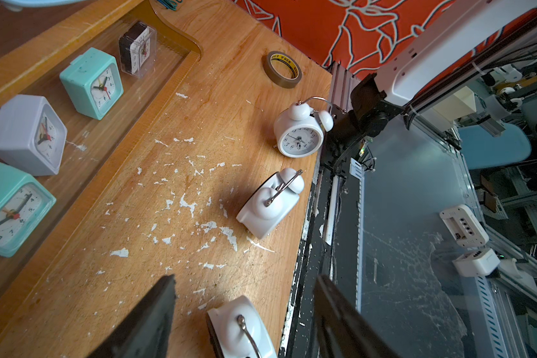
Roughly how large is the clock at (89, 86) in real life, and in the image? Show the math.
Real size ≈ 7.3 cm
Opposite edges: (73, 104), (115, 59)
Size in the image = √((115 − 73)² + (104 − 59)²) = 62 px
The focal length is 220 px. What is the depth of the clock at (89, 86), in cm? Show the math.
Distance from the camera = focal length × real size ÷ size in the image = 220 × 7.3 ÷ 62 = 25.9 cm
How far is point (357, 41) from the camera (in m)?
0.637
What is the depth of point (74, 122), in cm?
29.3
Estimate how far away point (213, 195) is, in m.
0.329
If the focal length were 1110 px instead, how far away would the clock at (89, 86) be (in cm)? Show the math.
Distance from the camera = focal length × real size ÷ size in the image = 1110 × 7.3 ÷ 62 = 130.7 cm
